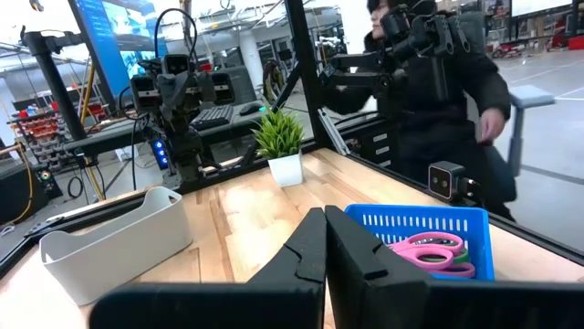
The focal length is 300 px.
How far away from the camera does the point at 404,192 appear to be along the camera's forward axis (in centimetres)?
49.7

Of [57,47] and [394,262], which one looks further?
[57,47]

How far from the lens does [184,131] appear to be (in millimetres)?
683

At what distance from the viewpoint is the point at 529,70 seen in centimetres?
427.8

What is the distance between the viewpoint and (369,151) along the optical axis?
87.7 cm

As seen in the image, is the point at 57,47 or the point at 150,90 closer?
the point at 150,90

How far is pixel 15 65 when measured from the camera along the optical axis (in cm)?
415.0

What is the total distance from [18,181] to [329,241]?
576.8cm

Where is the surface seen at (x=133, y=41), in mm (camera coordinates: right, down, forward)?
(-655, -512, 1192)

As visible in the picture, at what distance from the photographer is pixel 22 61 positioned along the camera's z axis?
13.621ft

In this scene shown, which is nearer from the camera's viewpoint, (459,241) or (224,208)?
(459,241)

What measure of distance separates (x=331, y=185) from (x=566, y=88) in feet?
14.281

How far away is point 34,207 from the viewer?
14.406ft

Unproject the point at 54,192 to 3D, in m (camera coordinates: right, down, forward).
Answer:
(-3.917, 0.403, 4.767)

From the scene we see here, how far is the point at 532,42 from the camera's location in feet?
13.905

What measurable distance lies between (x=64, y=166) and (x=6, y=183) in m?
1.209

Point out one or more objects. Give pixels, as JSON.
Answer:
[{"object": "person", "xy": [438, 82]}]

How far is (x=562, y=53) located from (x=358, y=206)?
613.4 centimetres
